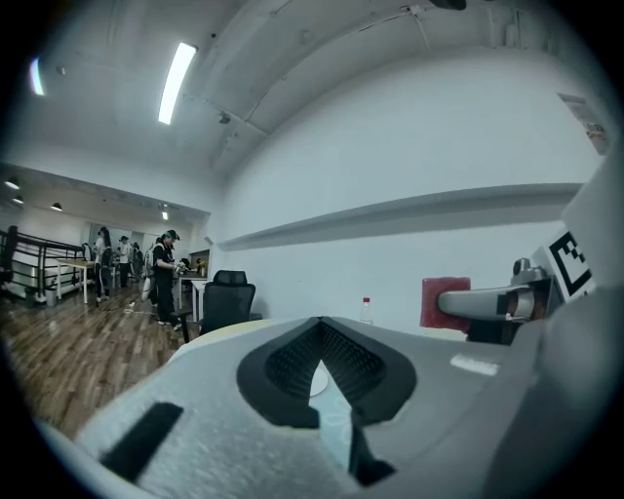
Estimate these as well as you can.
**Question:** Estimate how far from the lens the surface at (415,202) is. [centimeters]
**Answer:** Estimated at 71.7 centimeters.

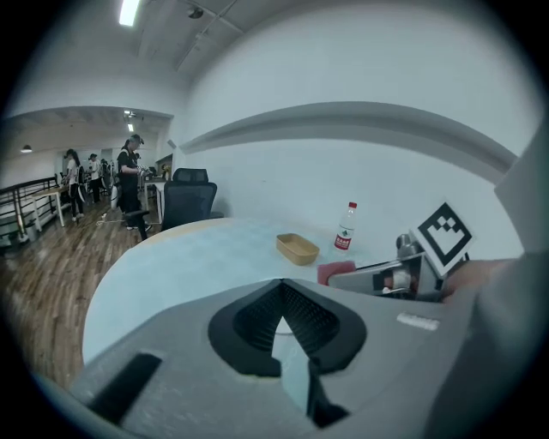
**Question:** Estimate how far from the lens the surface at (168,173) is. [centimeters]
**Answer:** Estimated at 257.7 centimeters.

